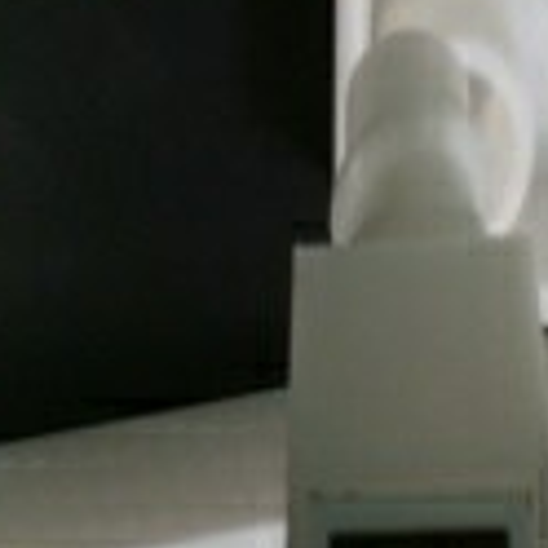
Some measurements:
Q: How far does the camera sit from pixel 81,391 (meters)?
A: 0.214 m.
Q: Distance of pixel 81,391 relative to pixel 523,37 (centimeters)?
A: 13.7 cm.
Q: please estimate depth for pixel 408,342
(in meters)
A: 0.076 m.
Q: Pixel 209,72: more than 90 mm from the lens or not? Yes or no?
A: Yes.
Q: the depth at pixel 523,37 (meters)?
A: 0.160 m.
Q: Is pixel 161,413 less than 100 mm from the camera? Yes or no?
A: No.
